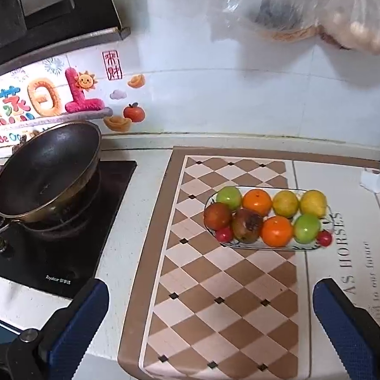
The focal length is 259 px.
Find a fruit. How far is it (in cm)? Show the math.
Pixel: (270, 223)
Edge pixels: (277, 215), (277, 247)
Size in the image = 247 − 215 = 32 px
True size ≈ 6.0 cm
Depth = focal length × true size ÷ size in the image = 259 × 6.0 ÷ 32 = 48.6 cm
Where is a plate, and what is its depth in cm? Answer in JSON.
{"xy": [328, 219], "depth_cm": 51.1}
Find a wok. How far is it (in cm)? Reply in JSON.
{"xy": [47, 172], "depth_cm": 58.0}
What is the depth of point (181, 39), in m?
0.478
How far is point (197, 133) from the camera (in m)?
0.683
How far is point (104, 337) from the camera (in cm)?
39.6
